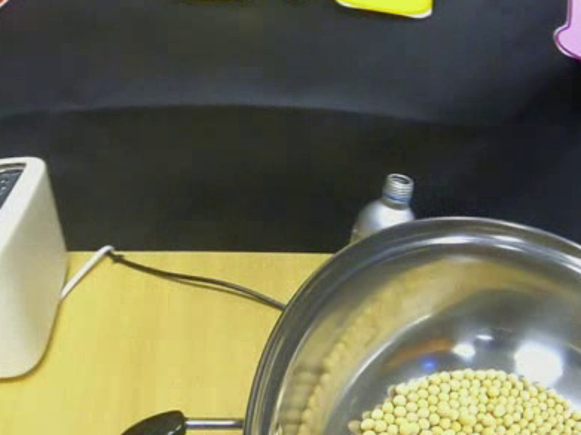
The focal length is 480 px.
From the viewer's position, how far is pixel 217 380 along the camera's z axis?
42.1cm

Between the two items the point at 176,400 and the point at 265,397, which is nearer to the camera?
the point at 265,397

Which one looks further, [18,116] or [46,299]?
[18,116]

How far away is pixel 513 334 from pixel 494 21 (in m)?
0.568

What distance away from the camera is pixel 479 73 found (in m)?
0.630

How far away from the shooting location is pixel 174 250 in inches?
27.34

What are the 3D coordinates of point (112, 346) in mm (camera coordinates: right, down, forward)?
(-180, 145, 438)

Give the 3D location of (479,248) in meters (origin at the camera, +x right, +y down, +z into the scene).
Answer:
(0.088, 0.013, 0.208)

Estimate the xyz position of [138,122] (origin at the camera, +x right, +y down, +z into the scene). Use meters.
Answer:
(-0.191, -0.148, 0.593)

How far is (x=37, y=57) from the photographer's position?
0.516m

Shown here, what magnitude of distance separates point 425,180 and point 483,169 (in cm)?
9.8

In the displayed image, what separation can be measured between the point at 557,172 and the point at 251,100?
493 millimetres

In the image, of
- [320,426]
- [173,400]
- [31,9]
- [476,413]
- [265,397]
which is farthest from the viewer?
[31,9]

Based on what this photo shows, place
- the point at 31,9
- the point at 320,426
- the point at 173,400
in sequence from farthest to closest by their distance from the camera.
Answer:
the point at 31,9 → the point at 173,400 → the point at 320,426

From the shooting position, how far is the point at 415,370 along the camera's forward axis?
0.211m

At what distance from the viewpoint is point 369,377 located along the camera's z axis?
196 mm

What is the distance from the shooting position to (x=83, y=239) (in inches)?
25.75

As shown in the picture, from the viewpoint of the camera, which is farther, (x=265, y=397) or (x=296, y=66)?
(x=296, y=66)

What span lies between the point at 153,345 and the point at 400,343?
12.50 inches

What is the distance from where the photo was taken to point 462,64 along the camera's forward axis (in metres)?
0.625

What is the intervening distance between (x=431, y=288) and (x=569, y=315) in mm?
89

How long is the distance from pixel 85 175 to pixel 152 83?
0.562ft

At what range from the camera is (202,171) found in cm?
64.7
